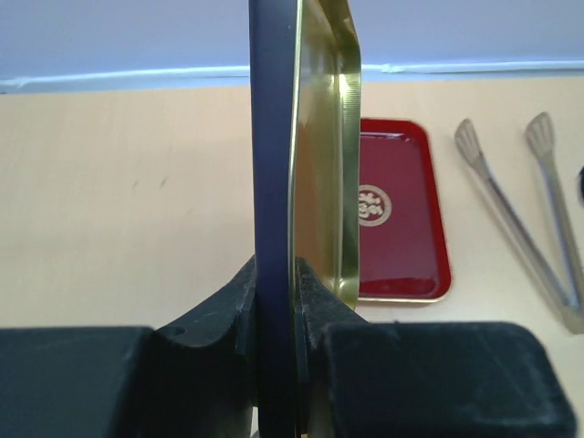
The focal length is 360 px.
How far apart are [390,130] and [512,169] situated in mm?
164

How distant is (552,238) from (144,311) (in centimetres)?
46.7

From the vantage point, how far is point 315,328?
75 millimetres

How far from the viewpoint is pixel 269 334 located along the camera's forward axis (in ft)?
0.32

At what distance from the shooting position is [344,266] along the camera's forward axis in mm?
262

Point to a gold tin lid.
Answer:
(324, 164)

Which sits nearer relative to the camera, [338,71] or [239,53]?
[338,71]

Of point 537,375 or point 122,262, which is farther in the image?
point 122,262

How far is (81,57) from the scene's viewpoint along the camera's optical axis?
49.2 centimetres

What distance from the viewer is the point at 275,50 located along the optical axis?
90 millimetres

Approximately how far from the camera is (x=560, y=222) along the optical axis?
1.385 feet

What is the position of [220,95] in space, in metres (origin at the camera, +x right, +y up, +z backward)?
(-0.104, 0.180, -0.498)

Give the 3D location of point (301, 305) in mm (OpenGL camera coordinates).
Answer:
(2, -21, -91)

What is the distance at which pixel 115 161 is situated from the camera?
0.45 m

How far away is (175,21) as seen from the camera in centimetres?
45.8

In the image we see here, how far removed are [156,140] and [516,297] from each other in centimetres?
46.6

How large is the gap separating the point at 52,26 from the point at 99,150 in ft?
0.55

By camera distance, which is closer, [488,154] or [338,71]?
[338,71]
